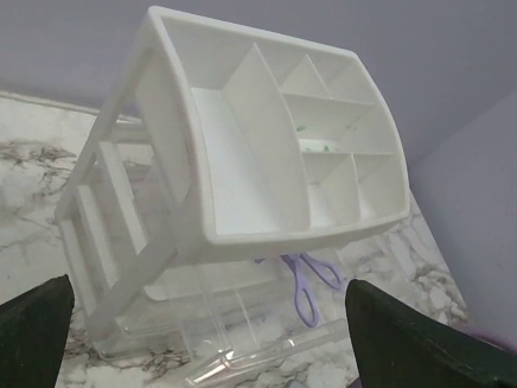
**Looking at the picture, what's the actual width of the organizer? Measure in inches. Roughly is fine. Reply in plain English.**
Maybe 11 inches.

